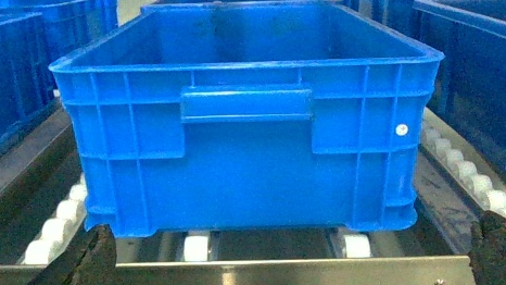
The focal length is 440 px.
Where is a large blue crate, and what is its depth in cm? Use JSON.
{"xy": [217, 119], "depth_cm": 33.7}
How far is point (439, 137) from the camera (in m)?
0.61
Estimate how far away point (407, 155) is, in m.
0.38
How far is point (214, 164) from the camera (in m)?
0.37
